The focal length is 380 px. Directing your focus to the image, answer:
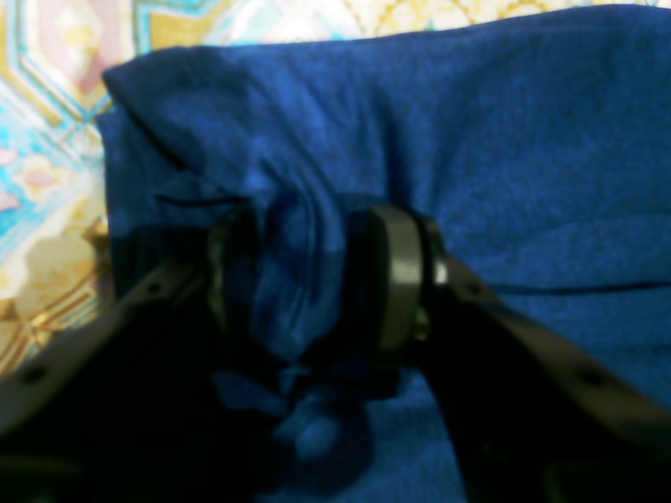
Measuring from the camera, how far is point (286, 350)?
110 millimetres

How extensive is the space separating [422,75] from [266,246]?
66mm

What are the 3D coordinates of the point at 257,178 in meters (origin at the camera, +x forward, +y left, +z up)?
(0.103, 0.021, 0.020)

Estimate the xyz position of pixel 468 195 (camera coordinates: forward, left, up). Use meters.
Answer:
(0.119, -0.041, 0.017)

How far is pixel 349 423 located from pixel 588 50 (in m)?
0.140

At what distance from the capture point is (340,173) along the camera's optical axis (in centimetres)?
11.1

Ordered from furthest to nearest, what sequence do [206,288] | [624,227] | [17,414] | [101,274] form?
[624,227] > [101,274] > [206,288] > [17,414]

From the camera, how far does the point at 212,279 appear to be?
0.280ft

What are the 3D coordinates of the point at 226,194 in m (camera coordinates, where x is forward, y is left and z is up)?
(0.102, 0.029, 0.015)

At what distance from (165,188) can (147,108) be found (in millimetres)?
21

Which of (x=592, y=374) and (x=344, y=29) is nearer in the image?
(x=592, y=374)

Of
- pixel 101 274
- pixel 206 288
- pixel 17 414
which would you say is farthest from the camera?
pixel 101 274

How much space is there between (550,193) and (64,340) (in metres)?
0.136

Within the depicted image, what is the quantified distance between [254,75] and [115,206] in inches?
2.05

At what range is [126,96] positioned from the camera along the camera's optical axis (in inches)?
3.89

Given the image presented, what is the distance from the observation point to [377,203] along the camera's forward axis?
0.374 feet

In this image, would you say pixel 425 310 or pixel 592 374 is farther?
pixel 425 310

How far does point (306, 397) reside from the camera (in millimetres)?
116

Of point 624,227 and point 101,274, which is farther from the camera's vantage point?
point 624,227

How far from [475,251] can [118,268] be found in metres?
0.107

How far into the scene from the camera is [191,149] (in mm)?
98

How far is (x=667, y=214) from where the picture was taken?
134mm

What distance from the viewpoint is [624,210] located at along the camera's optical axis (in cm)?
13.1
